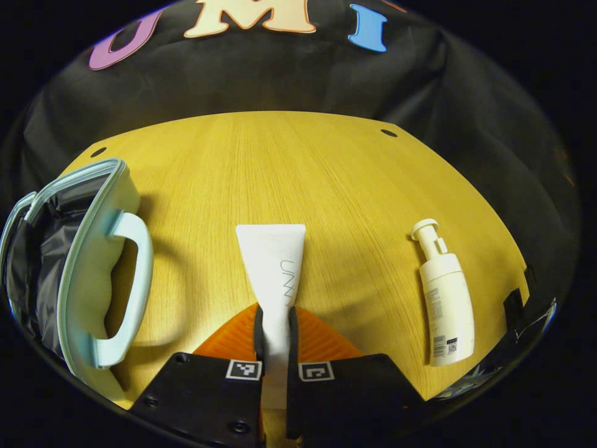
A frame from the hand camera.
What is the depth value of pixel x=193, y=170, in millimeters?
Roughly 250 millimeters.
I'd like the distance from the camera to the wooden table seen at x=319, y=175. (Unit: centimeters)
I'd say 26.7 centimeters.
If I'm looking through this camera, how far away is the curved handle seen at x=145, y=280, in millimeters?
The camera is 84 millimeters from the curved handle seen at x=145, y=280.
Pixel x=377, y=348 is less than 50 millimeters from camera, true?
no
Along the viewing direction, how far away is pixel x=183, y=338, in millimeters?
Maybe 110 millimeters.
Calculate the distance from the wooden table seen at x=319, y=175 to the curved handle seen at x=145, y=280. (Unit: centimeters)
approx 24.4 centimeters
